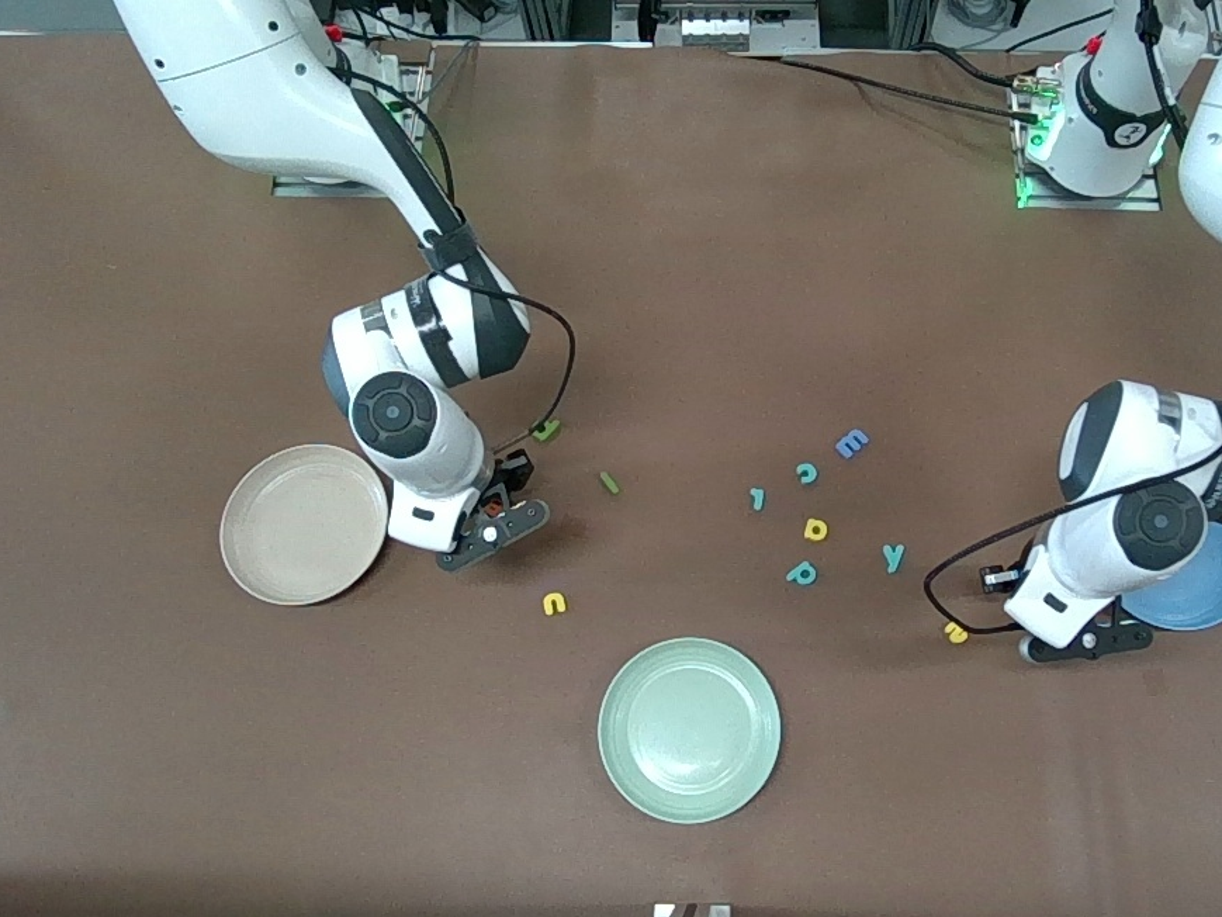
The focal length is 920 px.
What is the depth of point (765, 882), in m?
0.980
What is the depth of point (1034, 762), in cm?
101.6
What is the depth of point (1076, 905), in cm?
96.6
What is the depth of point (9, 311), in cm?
120.5
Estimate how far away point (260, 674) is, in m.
1.050
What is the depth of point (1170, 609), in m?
1.071
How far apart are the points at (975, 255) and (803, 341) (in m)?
0.268
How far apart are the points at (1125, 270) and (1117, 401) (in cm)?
56.8
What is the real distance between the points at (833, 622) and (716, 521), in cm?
18.4
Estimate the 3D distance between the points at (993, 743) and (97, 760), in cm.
99.7
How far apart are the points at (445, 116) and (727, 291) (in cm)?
49.5
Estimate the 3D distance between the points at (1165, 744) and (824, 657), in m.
0.388
